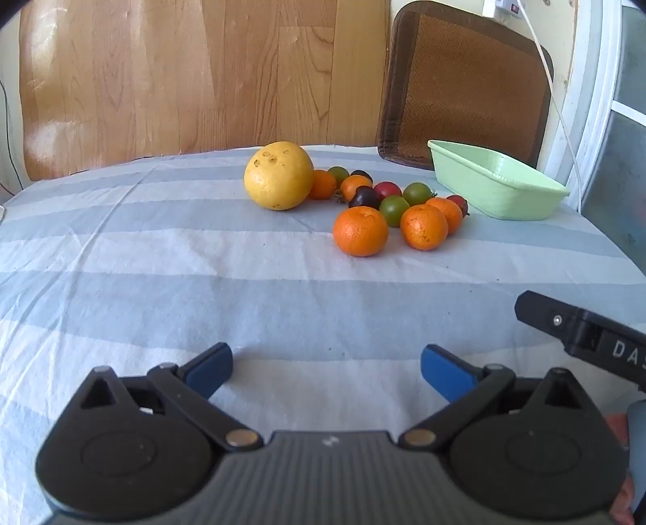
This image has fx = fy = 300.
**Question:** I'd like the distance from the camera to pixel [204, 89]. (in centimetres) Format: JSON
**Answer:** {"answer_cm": 40.8}

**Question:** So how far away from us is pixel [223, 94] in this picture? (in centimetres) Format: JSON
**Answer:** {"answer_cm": 42.1}

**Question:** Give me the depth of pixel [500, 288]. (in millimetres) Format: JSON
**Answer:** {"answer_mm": 215}

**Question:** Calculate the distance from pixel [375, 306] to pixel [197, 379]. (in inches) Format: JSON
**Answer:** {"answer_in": 4.7}

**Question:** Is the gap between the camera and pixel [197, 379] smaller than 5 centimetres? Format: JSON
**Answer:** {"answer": false}

